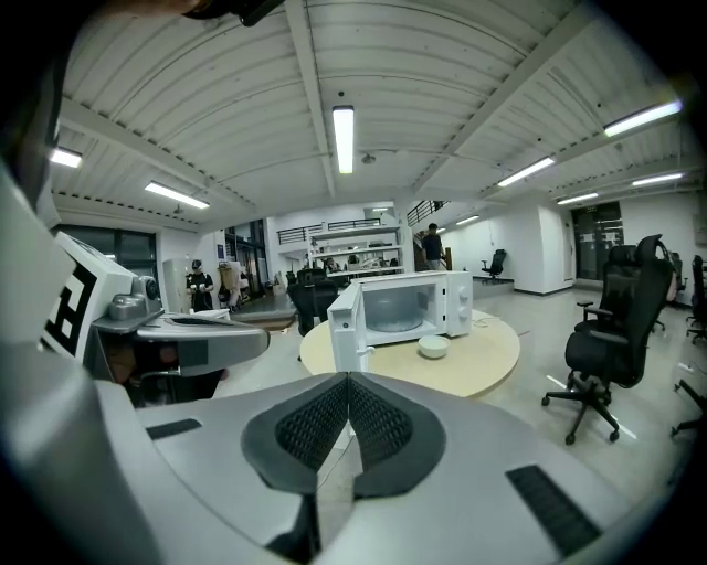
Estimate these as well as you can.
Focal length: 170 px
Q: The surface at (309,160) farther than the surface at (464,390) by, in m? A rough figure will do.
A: 1.9 m.
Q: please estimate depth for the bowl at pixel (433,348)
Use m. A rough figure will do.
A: 0.5 m.
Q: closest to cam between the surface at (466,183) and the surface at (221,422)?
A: The surface at (221,422).
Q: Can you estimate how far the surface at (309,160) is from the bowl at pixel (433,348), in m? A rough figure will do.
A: 2.9 m.
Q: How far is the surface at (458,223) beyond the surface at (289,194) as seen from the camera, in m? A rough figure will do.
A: 1.9 m.
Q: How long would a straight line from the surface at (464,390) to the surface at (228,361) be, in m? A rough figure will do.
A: 0.5 m.
